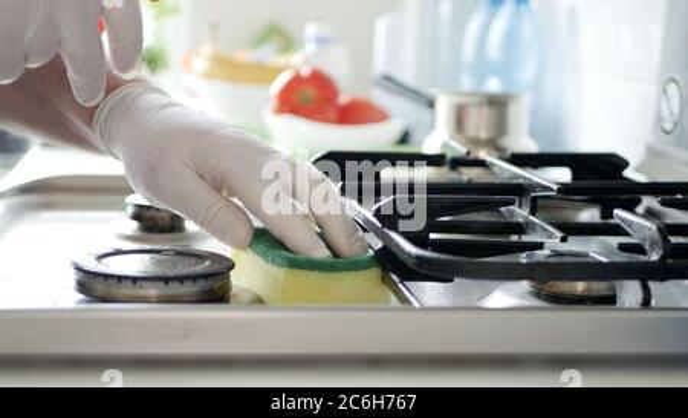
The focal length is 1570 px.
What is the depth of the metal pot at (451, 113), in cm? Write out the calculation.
Edge pixels: (374, 83), (530, 106)
Physical size ≈ 15.1 cm
Size in the image = sqrt((530 - 374)^2 + (106 - 83)^2) = 158 px
Distance from the camera = focal length * physical size / size in the image = 1570 * 15.1 / 158 = 150.0 cm
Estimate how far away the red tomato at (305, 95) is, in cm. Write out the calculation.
Edge pixels: (270, 95), (340, 95)
Physical size ≈ 7.9 cm
Size in the image = 340 - 270 = 70 px
Distance from the camera = focal length * physical size / size in the image = 1570 * 7.9 / 70 = 177.2 cm
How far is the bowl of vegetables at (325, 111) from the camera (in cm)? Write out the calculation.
Edge pixels: (278, 76), (392, 147)
Physical size ≈ 14.8 cm
Size in the image = sqrt((392 - 278)^2 + (147 - 76)^2) = 134 px
Distance from the camera = focal length * physical size / size in the image = 1570 * 14.8 / 134 = 173.4 cm
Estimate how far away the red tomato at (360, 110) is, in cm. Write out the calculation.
Edge pixels: (337, 115), (390, 115)
Physical size ≈ 6.0 cm
Size in the image = 390 - 337 = 53 px
Distance from the camera = focal length * physical size / size in the image = 1570 * 6.0 / 53 = 177.7 cm
